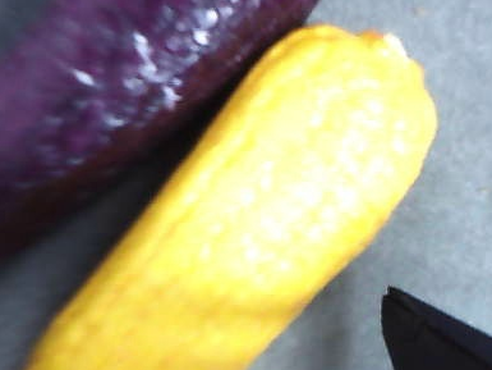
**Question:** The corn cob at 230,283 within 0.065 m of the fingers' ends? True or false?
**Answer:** True

